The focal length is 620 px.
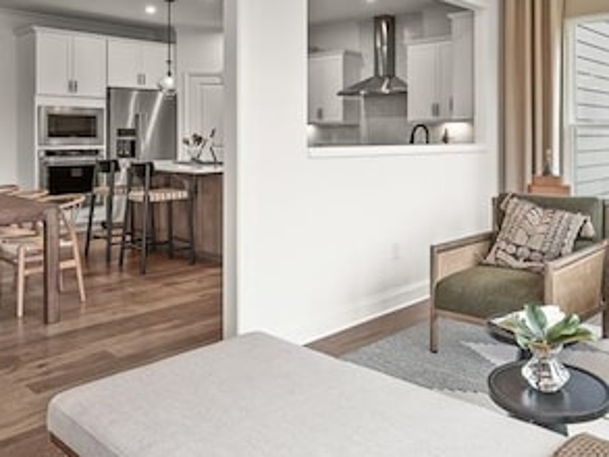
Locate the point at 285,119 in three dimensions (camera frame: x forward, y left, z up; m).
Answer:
(3.58, 0.10, 0.64)

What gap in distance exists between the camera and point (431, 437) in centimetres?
157

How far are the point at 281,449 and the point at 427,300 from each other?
3.24 metres

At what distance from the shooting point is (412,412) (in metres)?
1.70

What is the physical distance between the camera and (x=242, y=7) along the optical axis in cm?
327

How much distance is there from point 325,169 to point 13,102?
554cm

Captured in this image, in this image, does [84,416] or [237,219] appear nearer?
[84,416]

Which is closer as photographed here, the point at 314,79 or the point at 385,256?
the point at 385,256

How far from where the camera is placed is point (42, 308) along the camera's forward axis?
177 inches

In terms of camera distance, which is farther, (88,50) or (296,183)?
(88,50)

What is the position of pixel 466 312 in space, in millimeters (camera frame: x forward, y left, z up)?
(3280, -869, -439)

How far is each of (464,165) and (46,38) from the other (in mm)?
5315

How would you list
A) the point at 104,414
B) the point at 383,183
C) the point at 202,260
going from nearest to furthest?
the point at 104,414 < the point at 383,183 < the point at 202,260

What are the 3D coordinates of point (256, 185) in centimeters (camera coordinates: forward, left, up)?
(347, 25, 25)

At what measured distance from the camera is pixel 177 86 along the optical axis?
874 cm

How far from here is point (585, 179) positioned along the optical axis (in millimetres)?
5045

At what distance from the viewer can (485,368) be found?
3235 mm

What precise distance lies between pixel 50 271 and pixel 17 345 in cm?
53

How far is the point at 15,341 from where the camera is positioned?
3.92 meters

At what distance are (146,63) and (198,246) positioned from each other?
11.8 feet

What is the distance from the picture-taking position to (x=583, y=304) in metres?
3.33

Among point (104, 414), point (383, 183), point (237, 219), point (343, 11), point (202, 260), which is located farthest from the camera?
point (343, 11)

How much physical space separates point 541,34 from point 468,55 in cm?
134
